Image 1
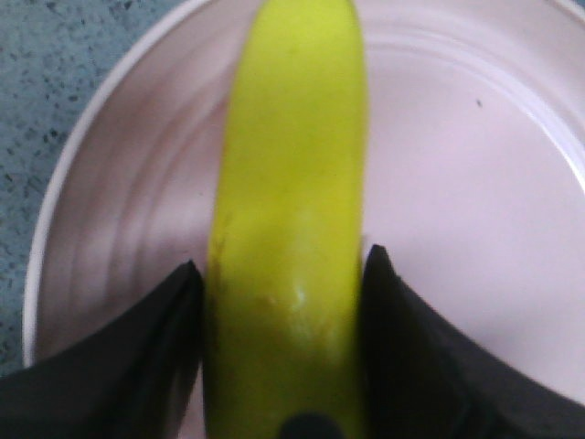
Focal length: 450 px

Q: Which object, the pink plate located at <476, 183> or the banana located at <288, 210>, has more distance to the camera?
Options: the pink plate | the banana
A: the pink plate
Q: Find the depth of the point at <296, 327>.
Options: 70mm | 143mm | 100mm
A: 100mm
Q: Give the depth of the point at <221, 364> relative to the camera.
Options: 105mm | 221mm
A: 105mm
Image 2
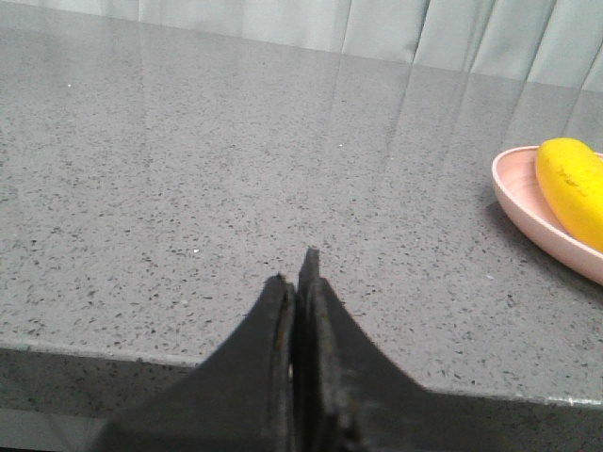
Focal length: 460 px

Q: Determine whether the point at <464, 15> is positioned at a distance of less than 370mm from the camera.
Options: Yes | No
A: No
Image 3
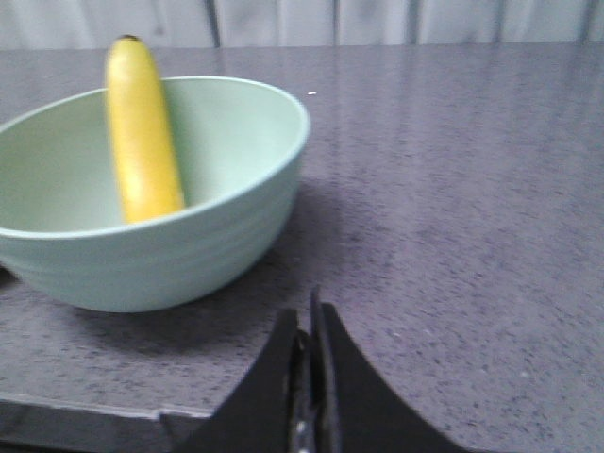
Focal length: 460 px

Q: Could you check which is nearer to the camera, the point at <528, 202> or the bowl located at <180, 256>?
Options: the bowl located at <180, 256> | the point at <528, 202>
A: the bowl located at <180, 256>
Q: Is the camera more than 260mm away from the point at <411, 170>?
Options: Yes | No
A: Yes
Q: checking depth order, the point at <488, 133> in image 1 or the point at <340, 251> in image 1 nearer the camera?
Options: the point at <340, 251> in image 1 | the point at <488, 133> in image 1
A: the point at <340, 251> in image 1
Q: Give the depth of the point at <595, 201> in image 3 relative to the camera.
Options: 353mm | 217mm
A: 353mm
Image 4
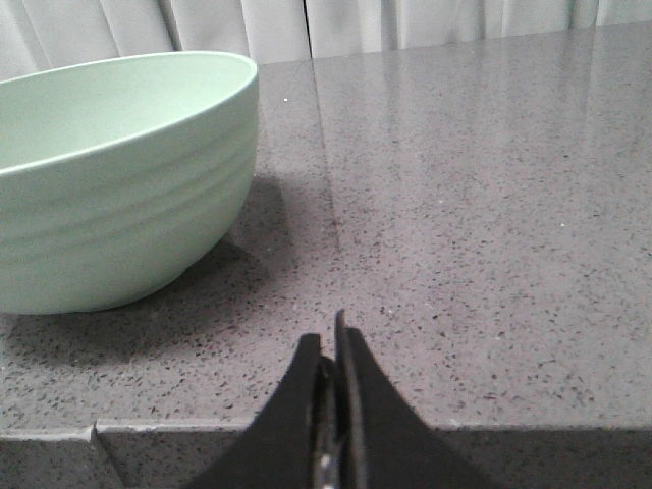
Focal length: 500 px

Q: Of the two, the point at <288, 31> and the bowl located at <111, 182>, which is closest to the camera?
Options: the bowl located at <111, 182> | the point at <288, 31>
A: the bowl located at <111, 182>
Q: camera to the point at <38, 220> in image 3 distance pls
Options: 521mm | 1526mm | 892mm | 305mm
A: 305mm
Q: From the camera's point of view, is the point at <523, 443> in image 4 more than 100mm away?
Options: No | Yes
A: Yes
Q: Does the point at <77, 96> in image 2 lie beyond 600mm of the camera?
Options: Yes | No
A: No
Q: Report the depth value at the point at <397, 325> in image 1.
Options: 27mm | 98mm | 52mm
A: 98mm
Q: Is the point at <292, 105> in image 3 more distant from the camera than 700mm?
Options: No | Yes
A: No
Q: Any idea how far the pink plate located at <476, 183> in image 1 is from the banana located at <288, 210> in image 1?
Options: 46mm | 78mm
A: 78mm
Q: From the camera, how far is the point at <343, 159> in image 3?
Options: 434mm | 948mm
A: 434mm
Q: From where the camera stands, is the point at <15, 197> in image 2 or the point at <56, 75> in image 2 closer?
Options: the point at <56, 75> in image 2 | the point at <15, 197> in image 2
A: the point at <15, 197> in image 2
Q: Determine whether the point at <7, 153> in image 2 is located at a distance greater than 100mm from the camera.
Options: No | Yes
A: Yes
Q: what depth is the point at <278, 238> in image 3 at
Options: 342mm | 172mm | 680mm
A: 342mm
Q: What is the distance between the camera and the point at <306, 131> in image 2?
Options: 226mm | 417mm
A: 417mm
